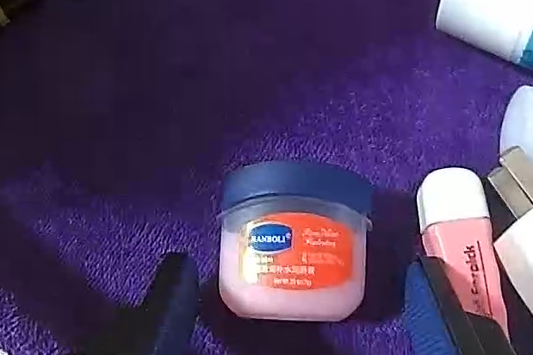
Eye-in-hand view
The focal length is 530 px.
(1) Can I get the width of the lip balm jar at [294, 221]?
(1) 1.3 in
(2) 2.0 in
Solution: (1) 1.3 in
